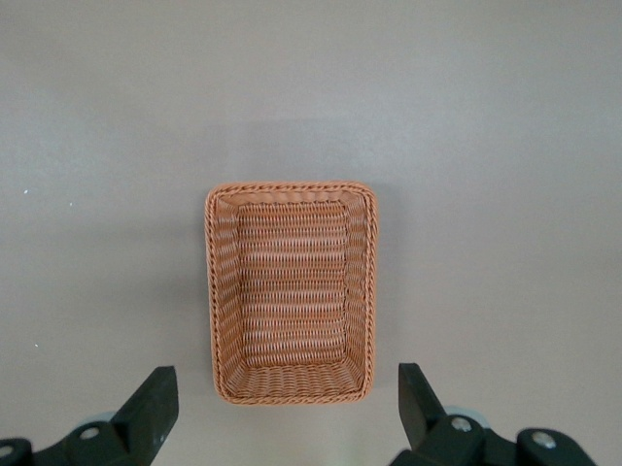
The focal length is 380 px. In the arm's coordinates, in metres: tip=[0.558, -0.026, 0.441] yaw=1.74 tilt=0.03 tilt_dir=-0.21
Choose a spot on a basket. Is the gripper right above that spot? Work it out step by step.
Basket: at (293, 245)
Going straight down, the gripper lands at: (306, 233)
Offset right in the picture ≈ -0.021 m
Offset up in the picture ≈ -0.018 m
Picture right, in the arm's axes = (cos(yaw), sin(yaw)) = (cos(1.74), sin(1.74)) = (-0.168, 0.986)
Picture up, in the arm's axes = (-sin(yaw), cos(yaw)) = (-0.986, -0.168)
Move = offset right × picture right + offset up × picture up = -0.021 × (-0.168, 0.986) + (-0.018) × (-0.986, -0.168) = (0.021, -0.018) m
Goal = tip + move = (0.558, -0.026) + (0.021, -0.018) = (0.579, -0.044) m
Length of the move = √(0.021² + (-0.018)²) = 0.028 m
Lined up (within 0.02 m)? 0.028 ≥ 0.02, so no
